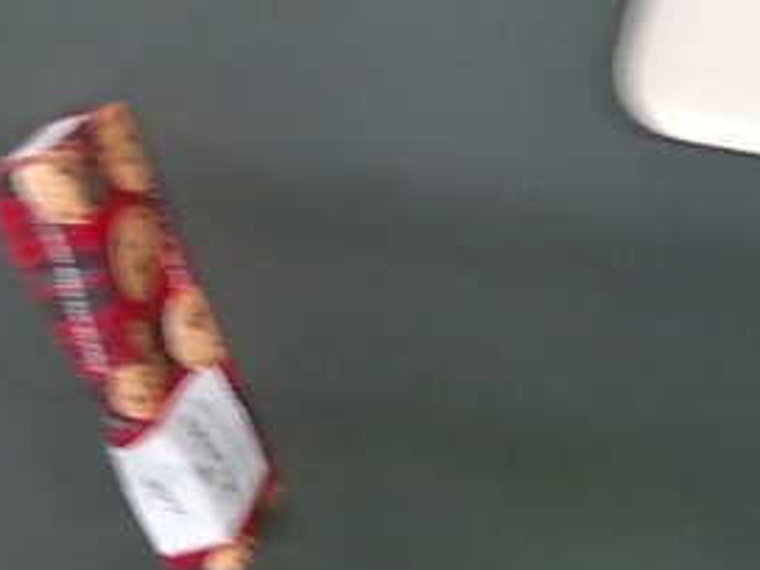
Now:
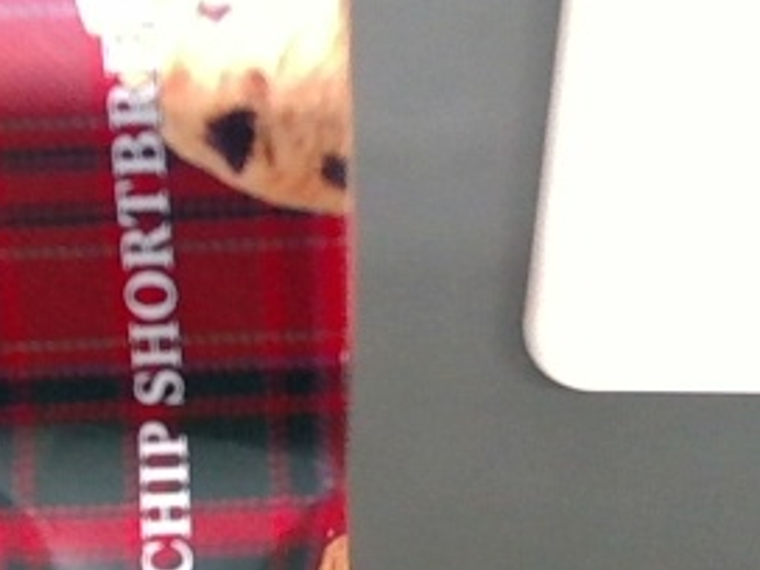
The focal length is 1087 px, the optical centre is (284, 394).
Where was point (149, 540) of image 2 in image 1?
moved
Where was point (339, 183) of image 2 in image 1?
moved
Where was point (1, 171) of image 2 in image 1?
moved
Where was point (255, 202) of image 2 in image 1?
moved
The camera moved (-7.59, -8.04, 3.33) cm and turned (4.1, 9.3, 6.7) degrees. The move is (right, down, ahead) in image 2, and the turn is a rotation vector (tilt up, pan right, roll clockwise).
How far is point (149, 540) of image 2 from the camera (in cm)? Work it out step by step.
Match in image 1: it moved, so can't triangulate
Estimated depth ≈ 8.8 cm
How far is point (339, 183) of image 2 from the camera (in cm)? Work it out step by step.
Match in image 1: it moved, so can't triangulate
Estimated depth ≈ 8.3 cm
